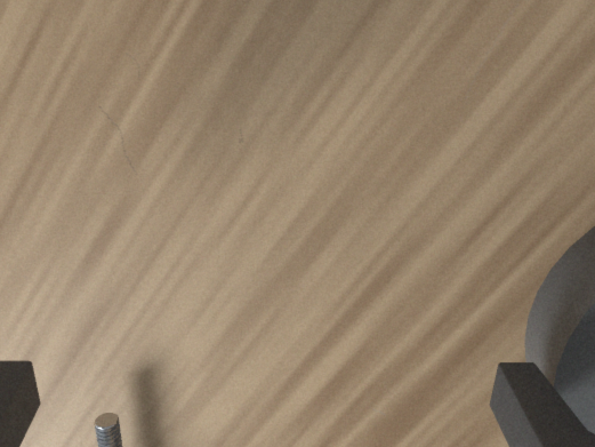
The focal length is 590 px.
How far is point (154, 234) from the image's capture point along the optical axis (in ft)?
0.43

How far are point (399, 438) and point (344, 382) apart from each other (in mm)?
21

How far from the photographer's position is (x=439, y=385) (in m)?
0.14

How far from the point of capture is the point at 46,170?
129 millimetres

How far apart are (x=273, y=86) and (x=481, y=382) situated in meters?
0.08

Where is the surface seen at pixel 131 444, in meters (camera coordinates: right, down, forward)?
(-0.044, 0.058, 0.155)

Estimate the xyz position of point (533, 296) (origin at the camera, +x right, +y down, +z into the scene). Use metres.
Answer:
(0.051, 0.016, 0.131)

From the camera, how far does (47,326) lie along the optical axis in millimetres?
144

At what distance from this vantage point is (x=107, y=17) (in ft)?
0.38

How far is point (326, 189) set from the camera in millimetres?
125

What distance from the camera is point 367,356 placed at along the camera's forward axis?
13.9 cm

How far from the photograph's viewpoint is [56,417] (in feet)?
0.50

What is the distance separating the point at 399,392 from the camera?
142 millimetres

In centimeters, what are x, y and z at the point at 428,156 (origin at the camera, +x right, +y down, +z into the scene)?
(2.7, -1.4, 12.1)

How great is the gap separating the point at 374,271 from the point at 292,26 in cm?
5.5
